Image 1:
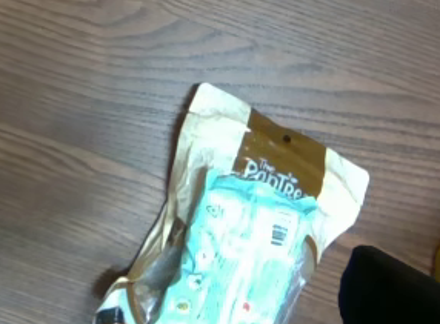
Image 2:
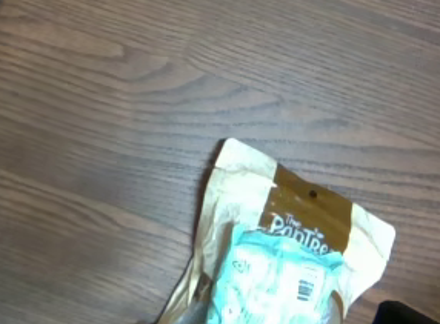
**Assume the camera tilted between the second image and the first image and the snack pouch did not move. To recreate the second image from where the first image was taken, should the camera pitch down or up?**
Up

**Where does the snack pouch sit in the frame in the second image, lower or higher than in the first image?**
Lower

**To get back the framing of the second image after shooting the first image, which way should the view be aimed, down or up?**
Up

